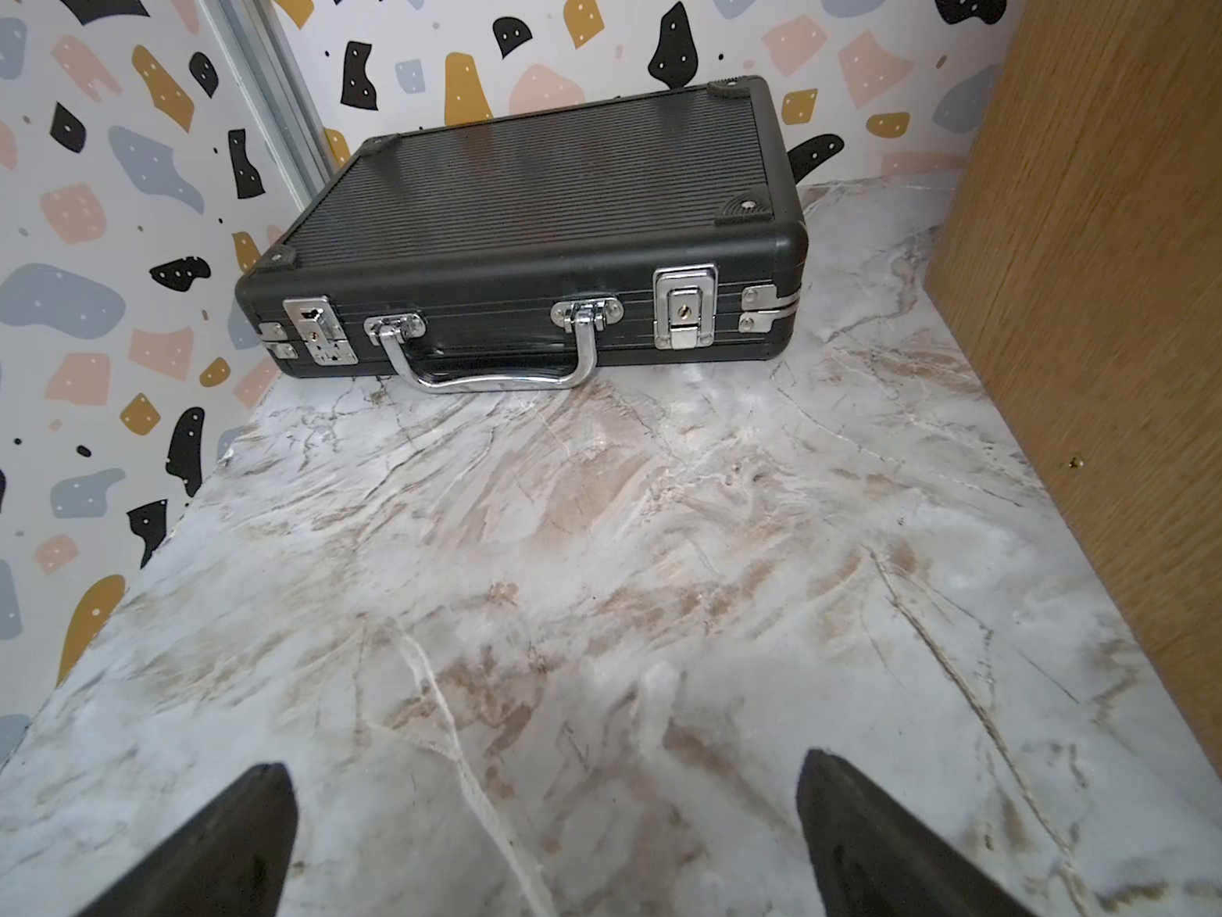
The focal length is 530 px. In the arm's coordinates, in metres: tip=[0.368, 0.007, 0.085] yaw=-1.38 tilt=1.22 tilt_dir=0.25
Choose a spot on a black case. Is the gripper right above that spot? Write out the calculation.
Black case: at (465, 226)
Spot straight below the gripper: (593, 871)
Gap right in the image ≈ -0.046 m
Gap up in the image ≈ 0.266 m
Image right, in the arm's axes = (cos(yaw), sin(yaw)) = (cos(-1.38), sin(-1.38)) = (0.190, -0.982)
Image up, in the arm's axes = (-sin(yaw), cos(yaw)) = (0.982, 0.190)
Move = gap right × image right + gap up × image up = -0.046 × (0.190, -0.982) + 0.266 × (0.982, 0.190) = (0.252, 0.096) m
New position = tip + move = (0.368, 0.007) + (0.252, 0.096) = (0.620, 0.103) m
Distance to move = √(0.252² + 0.096²) = 0.270 m
Lined up (within 0.02 m)? 0.270 ≥ 0.02, so no
